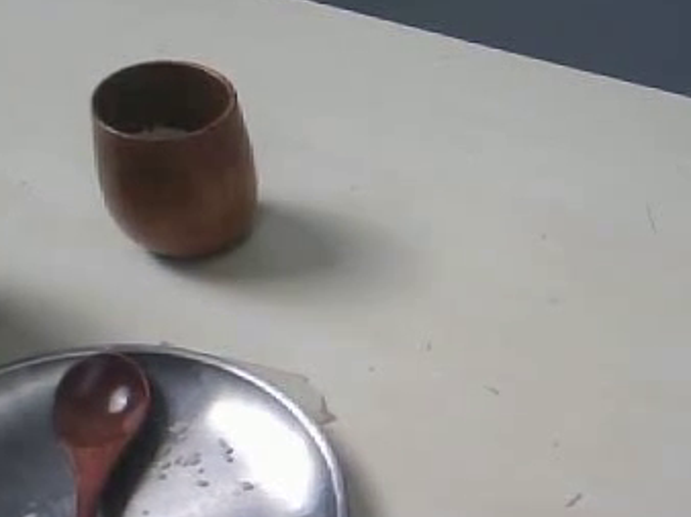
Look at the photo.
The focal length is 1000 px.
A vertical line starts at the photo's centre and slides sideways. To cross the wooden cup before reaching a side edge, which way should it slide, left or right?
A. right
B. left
B
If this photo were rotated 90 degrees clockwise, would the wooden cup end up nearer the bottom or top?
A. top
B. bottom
A
